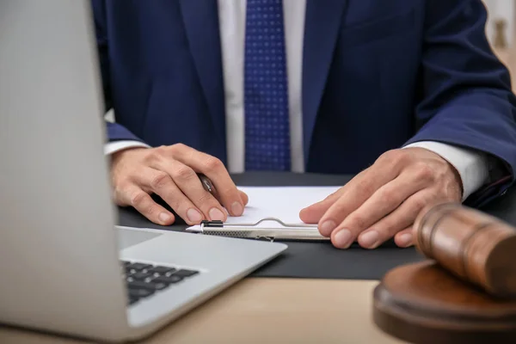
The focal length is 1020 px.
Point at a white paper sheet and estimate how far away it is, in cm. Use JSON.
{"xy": [279, 203], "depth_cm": 113.7}
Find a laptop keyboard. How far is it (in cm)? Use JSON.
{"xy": [150, 279], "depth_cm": 82.6}
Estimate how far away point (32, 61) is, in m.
0.74
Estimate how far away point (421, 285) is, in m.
0.80
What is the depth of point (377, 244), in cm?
97.0
